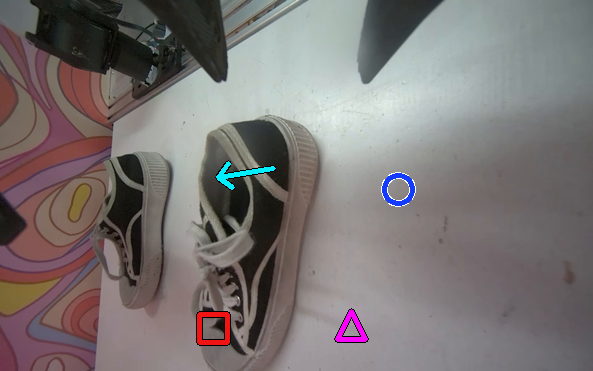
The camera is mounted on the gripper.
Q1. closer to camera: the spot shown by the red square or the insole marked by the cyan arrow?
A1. The insole marked by the cyan arrow.

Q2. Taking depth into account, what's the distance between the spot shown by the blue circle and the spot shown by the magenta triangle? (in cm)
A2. 10.9 cm.

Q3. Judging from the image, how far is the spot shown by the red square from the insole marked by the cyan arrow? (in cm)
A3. 14.8 cm.

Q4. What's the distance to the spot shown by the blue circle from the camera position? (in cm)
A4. 15.8 cm.

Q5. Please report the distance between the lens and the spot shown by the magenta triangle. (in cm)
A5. 16.9 cm.

